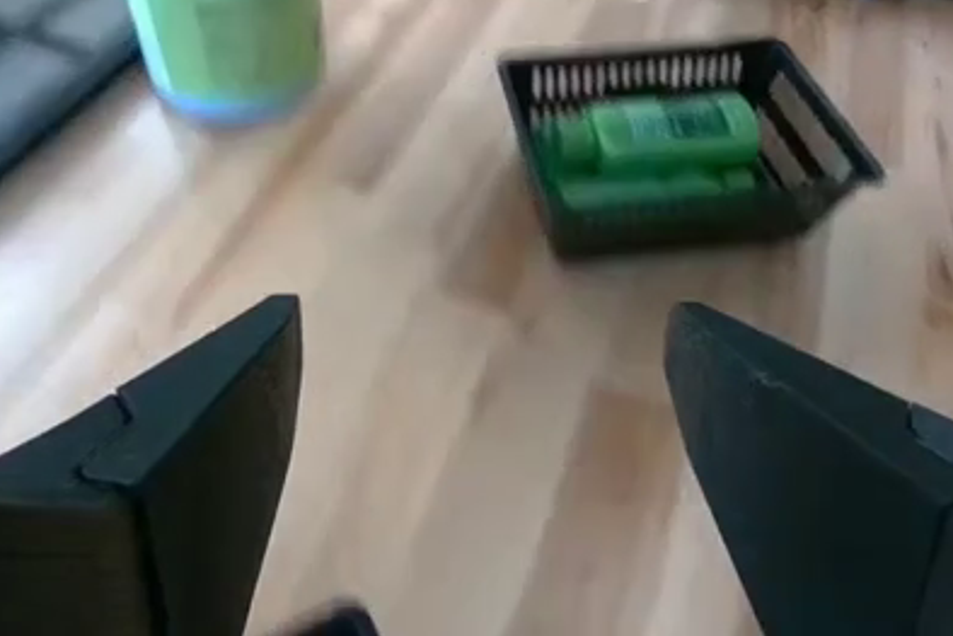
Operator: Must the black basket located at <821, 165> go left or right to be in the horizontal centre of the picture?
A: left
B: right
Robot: A
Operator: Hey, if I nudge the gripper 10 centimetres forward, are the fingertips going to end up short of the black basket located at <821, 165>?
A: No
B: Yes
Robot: B
